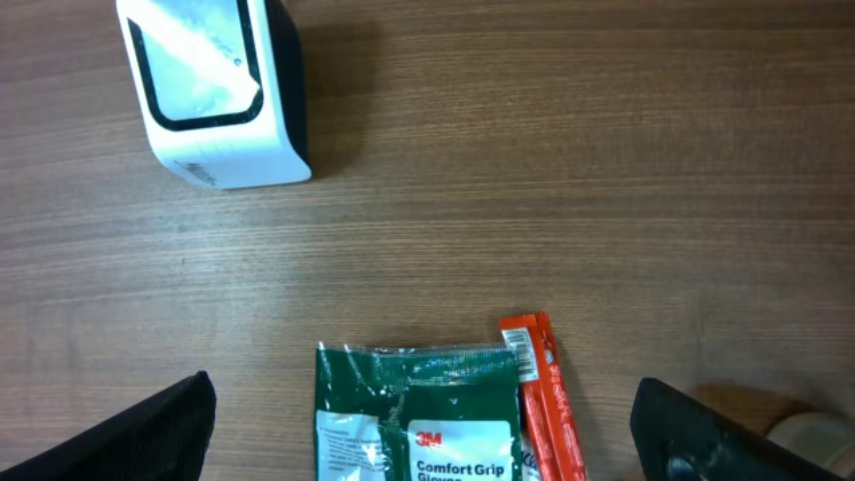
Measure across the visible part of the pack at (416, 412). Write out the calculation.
True span ≈ 13.2 cm
Opposite edges: (315, 412), (519, 412)
Span in pixels = 519 - 315 = 204 px
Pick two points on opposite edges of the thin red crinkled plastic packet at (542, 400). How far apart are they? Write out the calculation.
True span ≈ 2.7 cm
Opposite edges: (523, 405), (566, 394)
Span in pixels = √((566 - 523)² + (405 - 394)²) = 44 px
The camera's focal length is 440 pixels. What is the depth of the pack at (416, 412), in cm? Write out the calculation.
Distance = focal length · true span / span in pixels = 440 · 13.2 / 204 = 28.5 cm
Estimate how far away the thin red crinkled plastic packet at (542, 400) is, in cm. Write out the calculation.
Distance = focal length · true span / span in pixels = 440 · 2.7 / 44 = 27.0 cm
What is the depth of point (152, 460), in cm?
7.5
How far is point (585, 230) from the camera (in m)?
0.281
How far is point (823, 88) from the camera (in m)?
0.269
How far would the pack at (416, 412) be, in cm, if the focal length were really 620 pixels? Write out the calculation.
Distance = focal length · true span / span in pixels = 620 · 13.2 / 204 = 40.1 cm
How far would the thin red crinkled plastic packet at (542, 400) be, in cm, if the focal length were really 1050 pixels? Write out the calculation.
Distance = focal length · true span / span in pixels = 1050 · 2.7 / 44 = 64.4 cm
